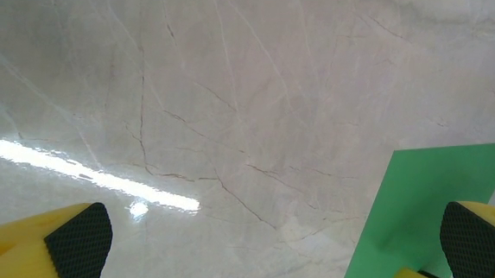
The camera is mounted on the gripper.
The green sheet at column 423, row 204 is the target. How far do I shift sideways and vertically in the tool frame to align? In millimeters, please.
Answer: 127 mm right and 137 mm down.
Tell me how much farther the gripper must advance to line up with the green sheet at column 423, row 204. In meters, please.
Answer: 0.144 m.
